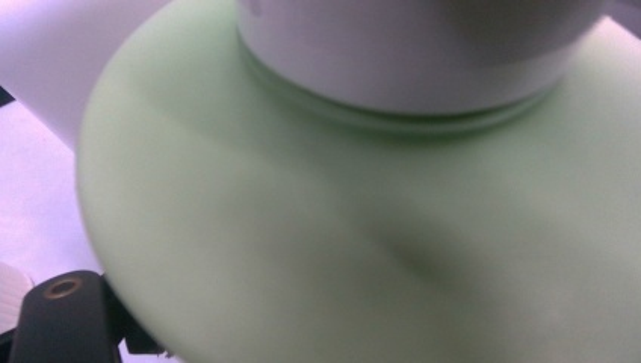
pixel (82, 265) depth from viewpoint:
23.4 centimetres.
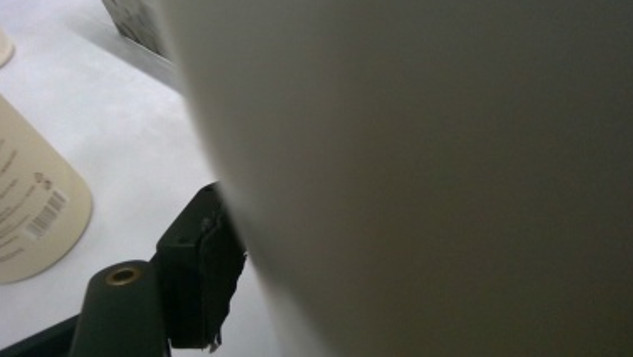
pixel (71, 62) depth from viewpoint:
30.0 centimetres.
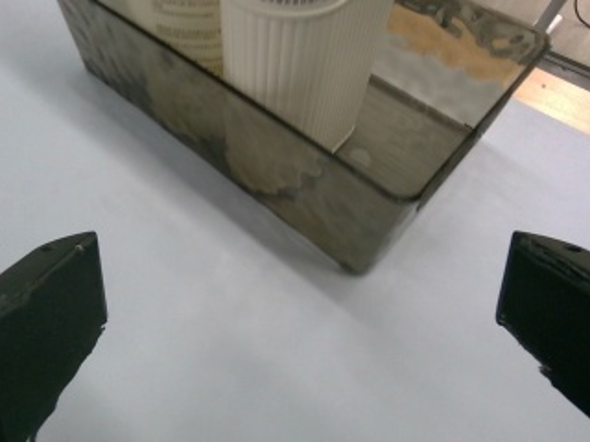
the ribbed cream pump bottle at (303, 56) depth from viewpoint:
16.0 centimetres.
